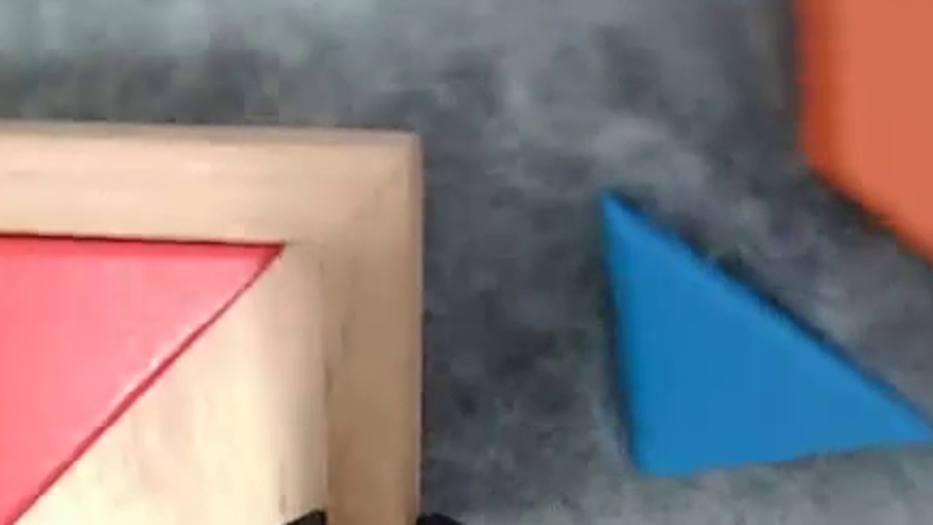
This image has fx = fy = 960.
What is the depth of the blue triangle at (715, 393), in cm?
11.2
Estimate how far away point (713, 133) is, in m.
0.107
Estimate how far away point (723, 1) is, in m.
0.102
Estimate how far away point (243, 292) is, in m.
0.115
